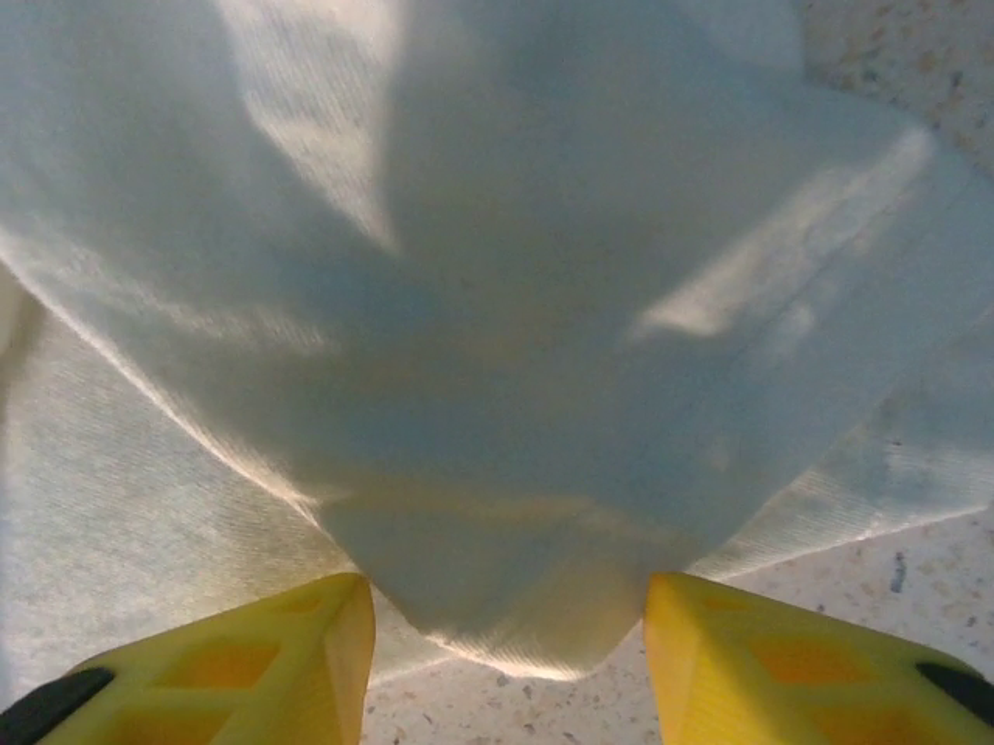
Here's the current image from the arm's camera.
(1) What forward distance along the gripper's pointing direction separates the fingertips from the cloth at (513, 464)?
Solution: About 0.010 m along the axis.
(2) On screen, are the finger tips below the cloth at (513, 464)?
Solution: Yes.
